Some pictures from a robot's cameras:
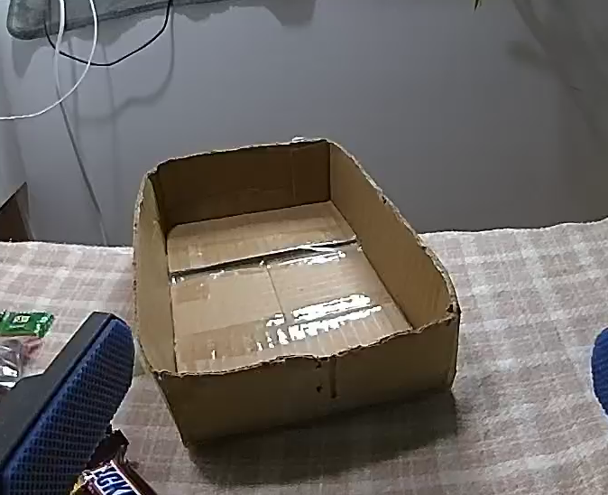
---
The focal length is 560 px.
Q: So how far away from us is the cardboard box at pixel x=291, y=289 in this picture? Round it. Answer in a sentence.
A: The camera is separated from the cardboard box at pixel x=291, y=289 by 0.40 m.
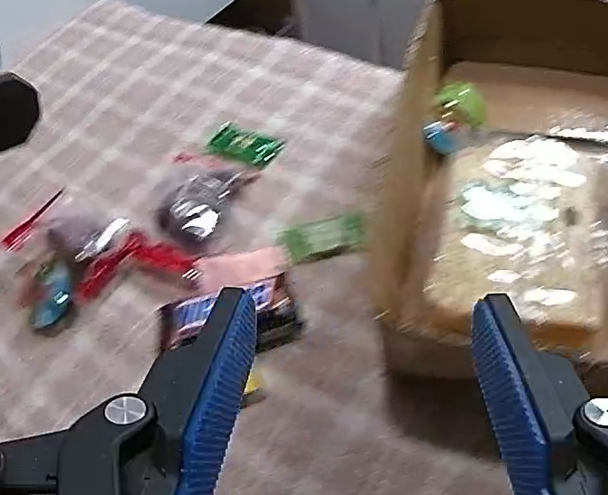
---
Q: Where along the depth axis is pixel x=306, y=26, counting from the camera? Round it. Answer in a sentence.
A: The depth of pixel x=306, y=26 is 0.92 m.
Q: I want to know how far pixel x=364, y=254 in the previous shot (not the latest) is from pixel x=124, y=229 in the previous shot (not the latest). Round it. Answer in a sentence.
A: Pixel x=124, y=229 in the previous shot (not the latest) lies at a distance from pixel x=364, y=254 in the previous shot (not the latest) of about 0.60 m.
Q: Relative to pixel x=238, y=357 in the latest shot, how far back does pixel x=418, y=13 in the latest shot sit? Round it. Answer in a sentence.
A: The depth of pixel x=418, y=13 in the latest shot exceeds that of pixel x=238, y=357 in the latest shot by 0.65 m.
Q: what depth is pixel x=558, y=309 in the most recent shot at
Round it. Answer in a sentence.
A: The distance from the camera to pixel x=558, y=309 in the most recent shot comes out to 0.21 m.
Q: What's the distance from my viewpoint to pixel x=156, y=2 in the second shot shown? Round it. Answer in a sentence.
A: Pixel x=156, y=2 in the second shot shown sits 0.62 m from the camera.
